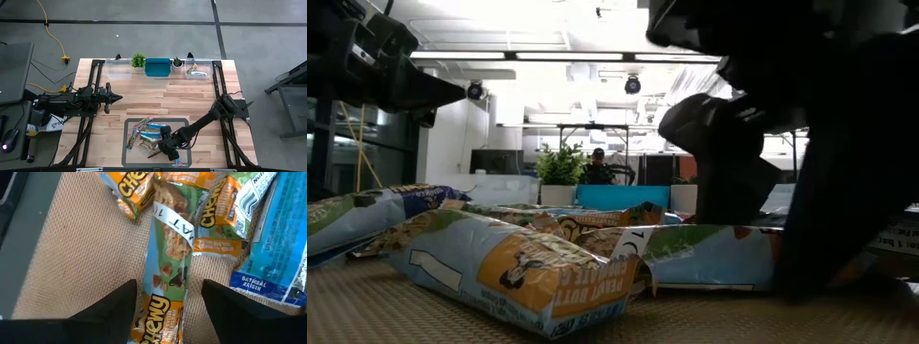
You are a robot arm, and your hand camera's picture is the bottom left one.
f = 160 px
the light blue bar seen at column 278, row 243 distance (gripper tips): 7 centimeters
